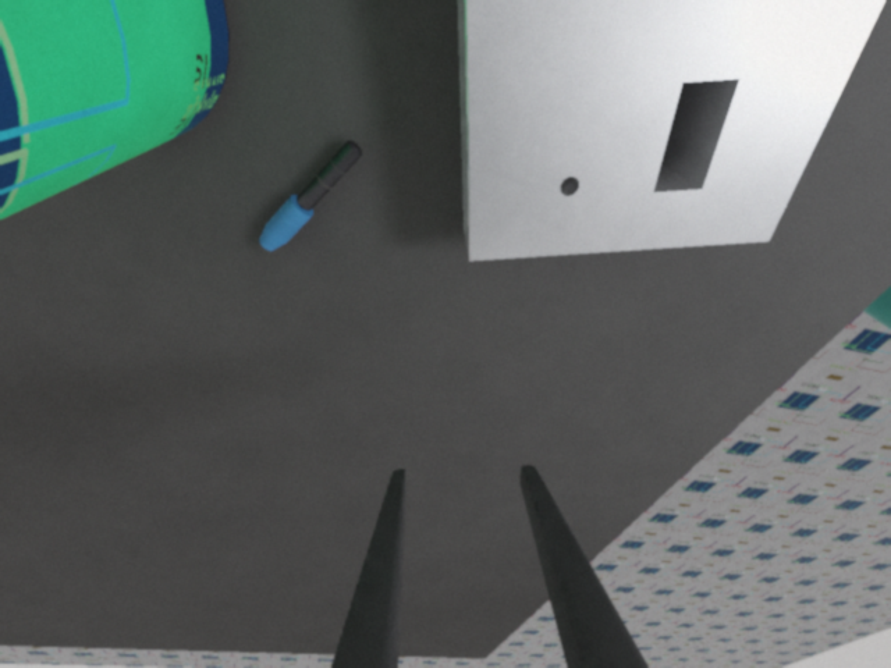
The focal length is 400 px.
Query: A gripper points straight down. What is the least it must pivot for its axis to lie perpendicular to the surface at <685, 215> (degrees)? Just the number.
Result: 0
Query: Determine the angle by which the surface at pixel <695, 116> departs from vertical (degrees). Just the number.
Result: 0
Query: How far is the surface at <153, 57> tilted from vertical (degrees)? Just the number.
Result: 0
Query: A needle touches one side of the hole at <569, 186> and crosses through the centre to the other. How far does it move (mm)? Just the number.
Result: 6
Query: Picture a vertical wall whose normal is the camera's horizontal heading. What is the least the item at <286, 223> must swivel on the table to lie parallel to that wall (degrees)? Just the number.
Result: 42
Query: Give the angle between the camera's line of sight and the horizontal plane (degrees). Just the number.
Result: 52
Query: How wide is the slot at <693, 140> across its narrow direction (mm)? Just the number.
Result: 15
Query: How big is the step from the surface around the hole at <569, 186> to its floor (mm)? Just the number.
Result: 8
